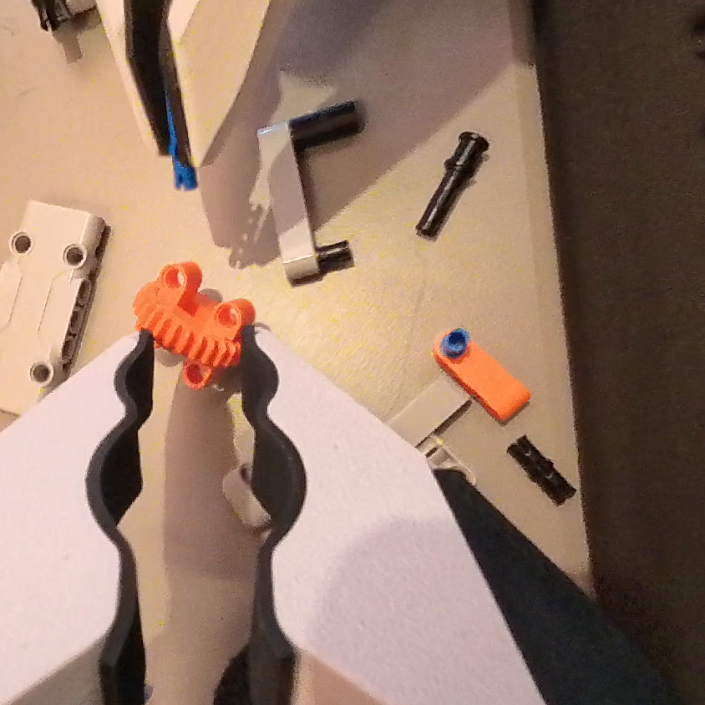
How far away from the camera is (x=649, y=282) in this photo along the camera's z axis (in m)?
0.15

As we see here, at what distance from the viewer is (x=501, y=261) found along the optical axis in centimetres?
17.2

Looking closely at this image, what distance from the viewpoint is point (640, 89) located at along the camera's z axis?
15.7 cm

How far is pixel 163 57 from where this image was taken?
0.12m

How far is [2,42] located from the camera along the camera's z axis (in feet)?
0.61

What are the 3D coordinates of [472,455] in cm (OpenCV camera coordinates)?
(2.5, 2.5, 16.4)

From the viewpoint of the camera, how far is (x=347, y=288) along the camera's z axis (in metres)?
0.17

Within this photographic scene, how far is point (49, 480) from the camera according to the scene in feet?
0.28

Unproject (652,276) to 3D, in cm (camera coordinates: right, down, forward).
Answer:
(5.6, -1.4, 15.1)

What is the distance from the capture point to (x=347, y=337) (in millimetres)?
169

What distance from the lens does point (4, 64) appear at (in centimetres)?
18.6
